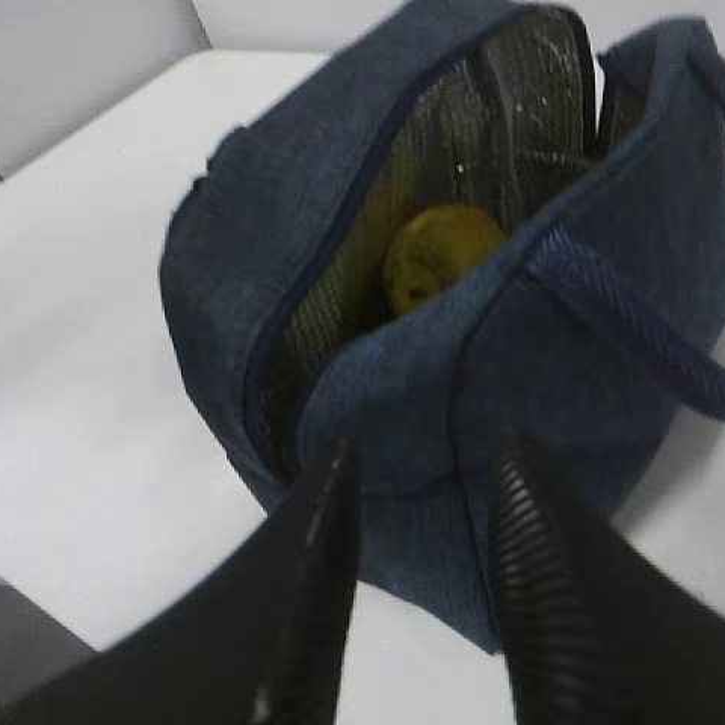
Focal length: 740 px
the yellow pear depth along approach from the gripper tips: 8.7 in
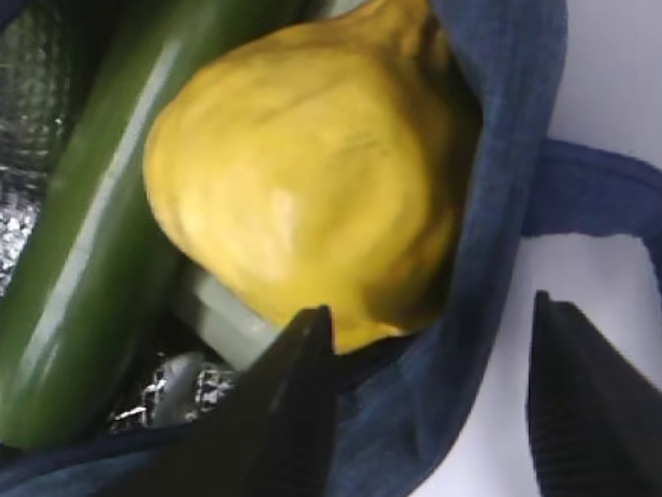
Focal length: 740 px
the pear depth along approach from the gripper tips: 0.7 in
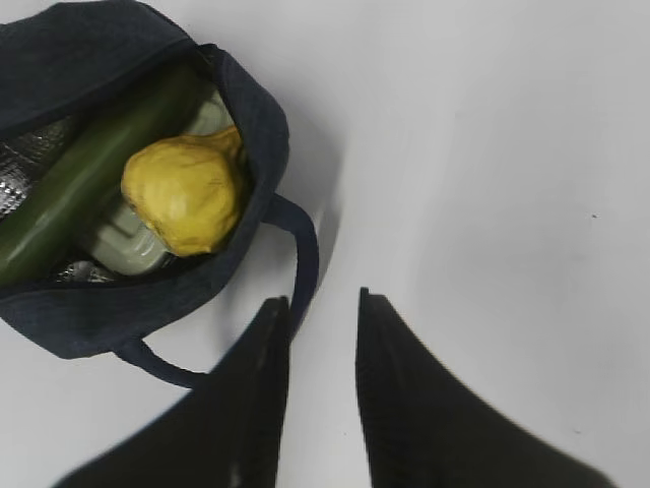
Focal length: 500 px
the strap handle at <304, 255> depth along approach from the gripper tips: 7.7 in
